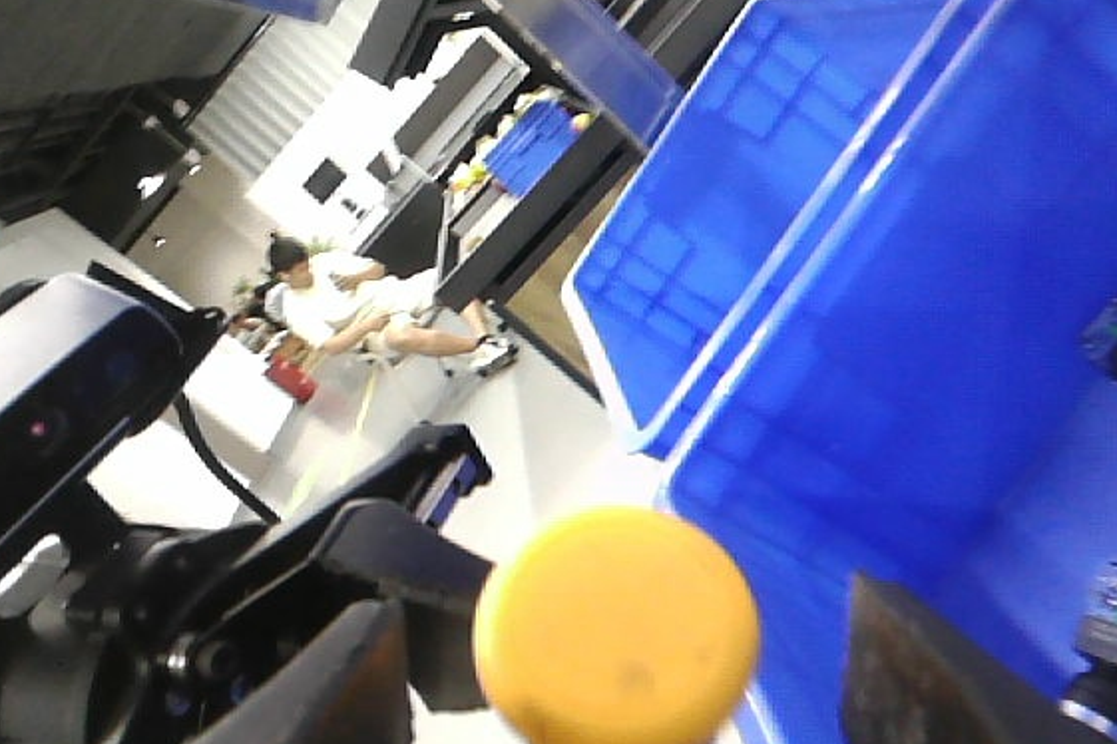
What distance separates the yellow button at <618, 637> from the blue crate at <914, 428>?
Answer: distance from the yellow button at <618, 637> to the blue crate at <914, 428> is roughly 38.9 centimeters
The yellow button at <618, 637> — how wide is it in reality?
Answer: In reality, the yellow button at <618, 637> is 3.7 centimeters wide.
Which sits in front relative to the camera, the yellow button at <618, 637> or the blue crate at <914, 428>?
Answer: Looking at the yellow button at <618, 637> and the blue crate at <914, 428>, the camera sits closer to the yellow button.
